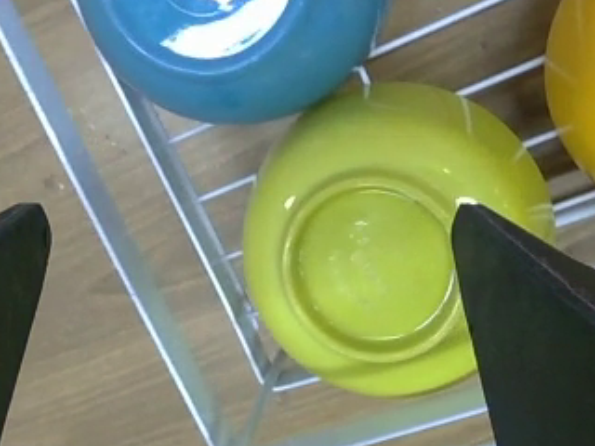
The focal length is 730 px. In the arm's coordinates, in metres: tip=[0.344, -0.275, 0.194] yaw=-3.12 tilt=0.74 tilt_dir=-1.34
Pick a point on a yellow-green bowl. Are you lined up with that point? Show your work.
Yellow-green bowl: pixel (350, 264)
Spot straight below the gripper: (309, 148)
Offset right in the image ≈ 0.014 m
Offset up in the image ≈ -0.035 m
Image right, in the arm's axes = (cos(yaw), sin(yaw)) = (cos(-3.12), sin(-3.12)) = (-1.000, -0.022)
Image up, in the arm's axes = (-sin(yaw), cos(yaw)) = (0.022, -1.000)
Move = offset right × image right + offset up × image up = 0.014 × (-1.000, -0.022) + (-0.035) × (0.022, -1.000) = (-0.015, 0.035) m
New position = tip + move = (0.344, -0.275) + (-0.015, 0.035) = (0.329, -0.240) m
Length of the move = √((-0.015)² + 0.035²) = 0.038 m
Lined up (within 0.02 m)? 0.038 ≥ 0.02, so no
